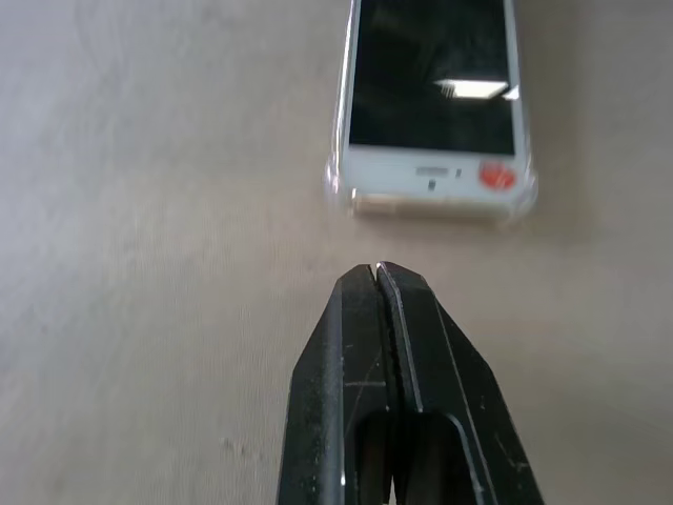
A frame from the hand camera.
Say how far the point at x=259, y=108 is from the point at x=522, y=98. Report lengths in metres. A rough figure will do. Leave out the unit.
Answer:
0.09
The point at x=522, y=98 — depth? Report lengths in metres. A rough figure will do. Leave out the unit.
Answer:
0.13
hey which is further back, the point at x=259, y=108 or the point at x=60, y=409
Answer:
point at x=259, y=108
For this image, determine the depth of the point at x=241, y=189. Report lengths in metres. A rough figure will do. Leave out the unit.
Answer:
0.13
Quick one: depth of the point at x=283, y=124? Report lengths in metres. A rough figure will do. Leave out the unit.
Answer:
0.14
